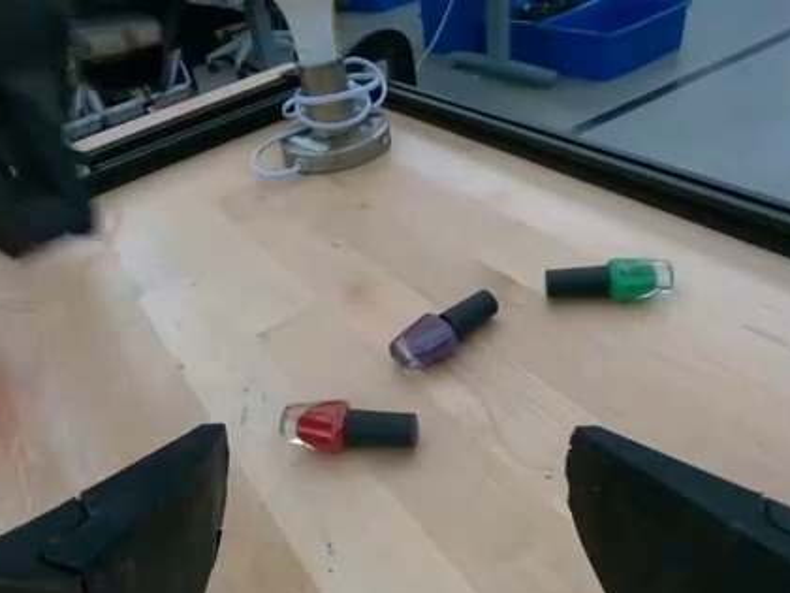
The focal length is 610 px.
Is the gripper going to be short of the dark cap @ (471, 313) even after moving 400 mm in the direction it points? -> No
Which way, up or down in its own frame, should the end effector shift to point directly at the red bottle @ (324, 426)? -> Down
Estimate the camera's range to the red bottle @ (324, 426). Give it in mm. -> 274 mm
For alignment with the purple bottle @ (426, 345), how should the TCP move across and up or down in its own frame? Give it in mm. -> Right 35 mm; down 54 mm
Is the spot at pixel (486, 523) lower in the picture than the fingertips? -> Yes
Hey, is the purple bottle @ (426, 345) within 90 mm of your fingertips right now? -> No
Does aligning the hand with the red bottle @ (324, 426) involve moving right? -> No
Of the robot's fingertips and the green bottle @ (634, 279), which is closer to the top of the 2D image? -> The green bottle @ (634, 279)
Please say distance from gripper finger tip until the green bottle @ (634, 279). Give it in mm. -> 251 mm
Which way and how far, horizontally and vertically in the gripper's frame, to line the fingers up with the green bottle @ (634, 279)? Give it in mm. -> Right 142 mm; down 24 mm
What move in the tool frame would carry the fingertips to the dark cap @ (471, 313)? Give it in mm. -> Right 60 mm; down 42 mm; forward 205 mm
